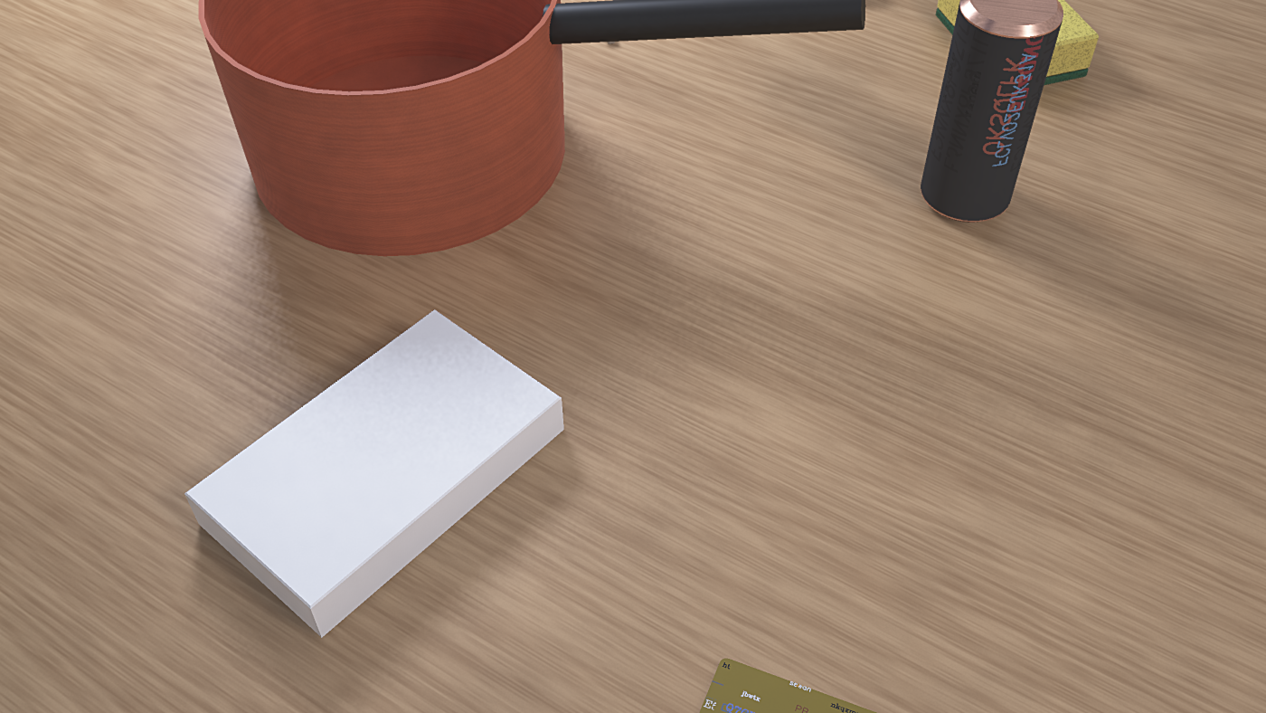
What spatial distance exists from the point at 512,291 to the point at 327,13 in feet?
0.802

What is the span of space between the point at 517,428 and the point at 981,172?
0.303m

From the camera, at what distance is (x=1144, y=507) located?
0.600m

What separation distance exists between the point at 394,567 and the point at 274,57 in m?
0.371

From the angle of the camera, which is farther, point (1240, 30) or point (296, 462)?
point (1240, 30)

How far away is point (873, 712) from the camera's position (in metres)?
0.530

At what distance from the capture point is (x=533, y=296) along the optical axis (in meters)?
0.697

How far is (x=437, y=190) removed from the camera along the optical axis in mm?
688

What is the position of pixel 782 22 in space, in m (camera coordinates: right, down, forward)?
(0.078, -0.173, 0.649)

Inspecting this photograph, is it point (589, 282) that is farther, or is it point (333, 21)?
point (333, 21)

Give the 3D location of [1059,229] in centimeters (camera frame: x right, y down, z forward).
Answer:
(24.9, -7.4, 73.1)

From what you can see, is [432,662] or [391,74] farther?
[391,74]

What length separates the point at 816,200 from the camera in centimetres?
74.9

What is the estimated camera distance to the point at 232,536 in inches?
22.12

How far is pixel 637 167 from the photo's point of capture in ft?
2.527

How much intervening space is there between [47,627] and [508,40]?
449 mm

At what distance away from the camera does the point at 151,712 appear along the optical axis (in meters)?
0.534
